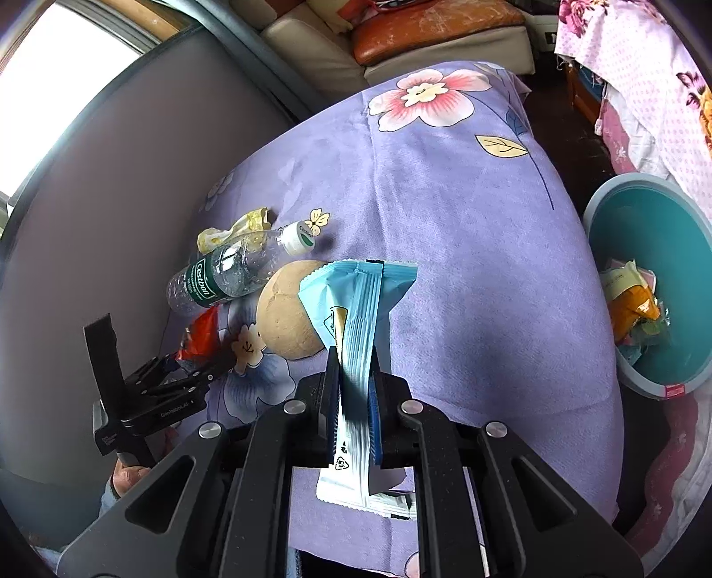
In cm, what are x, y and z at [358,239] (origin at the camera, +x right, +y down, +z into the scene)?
(0.7, -4.5, 25.5)

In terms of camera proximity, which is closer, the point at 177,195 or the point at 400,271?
the point at 400,271

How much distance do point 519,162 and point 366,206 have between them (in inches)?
6.07

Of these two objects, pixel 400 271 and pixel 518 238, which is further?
pixel 518 238

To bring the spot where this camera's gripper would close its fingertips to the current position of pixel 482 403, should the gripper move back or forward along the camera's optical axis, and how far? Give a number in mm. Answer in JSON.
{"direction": "forward", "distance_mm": 24}

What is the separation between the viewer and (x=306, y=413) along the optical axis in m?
0.076

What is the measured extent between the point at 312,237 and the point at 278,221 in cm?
9.1

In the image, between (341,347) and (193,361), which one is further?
(193,361)

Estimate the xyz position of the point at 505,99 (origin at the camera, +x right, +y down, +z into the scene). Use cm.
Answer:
(17.8, -21.7, 22.4)

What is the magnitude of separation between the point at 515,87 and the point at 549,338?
15.71 inches

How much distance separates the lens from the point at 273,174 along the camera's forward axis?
395 millimetres

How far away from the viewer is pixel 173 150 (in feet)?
1.737

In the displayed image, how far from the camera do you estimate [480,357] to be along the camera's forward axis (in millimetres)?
165

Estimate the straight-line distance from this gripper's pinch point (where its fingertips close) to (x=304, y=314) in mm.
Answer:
99

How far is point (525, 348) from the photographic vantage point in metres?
0.150

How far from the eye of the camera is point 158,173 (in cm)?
49.2

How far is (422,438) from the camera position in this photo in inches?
2.47

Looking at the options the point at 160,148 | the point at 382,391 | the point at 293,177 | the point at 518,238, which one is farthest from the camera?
the point at 160,148

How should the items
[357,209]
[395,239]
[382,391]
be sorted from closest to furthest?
[382,391]
[395,239]
[357,209]

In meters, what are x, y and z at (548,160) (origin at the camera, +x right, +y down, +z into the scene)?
(0.177, -0.115, 0.180)

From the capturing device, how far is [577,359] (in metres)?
0.127

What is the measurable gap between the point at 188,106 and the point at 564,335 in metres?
0.930

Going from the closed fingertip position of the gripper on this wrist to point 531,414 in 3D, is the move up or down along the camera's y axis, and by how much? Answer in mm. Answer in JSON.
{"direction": "down", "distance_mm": 44}

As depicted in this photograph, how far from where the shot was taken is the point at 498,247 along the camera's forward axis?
0.183m

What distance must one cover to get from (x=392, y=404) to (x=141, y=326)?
0.556 m

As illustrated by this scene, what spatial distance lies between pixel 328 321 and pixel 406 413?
0.189 feet

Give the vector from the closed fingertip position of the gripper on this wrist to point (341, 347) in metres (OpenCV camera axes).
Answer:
(-0.005, -0.012, -0.020)
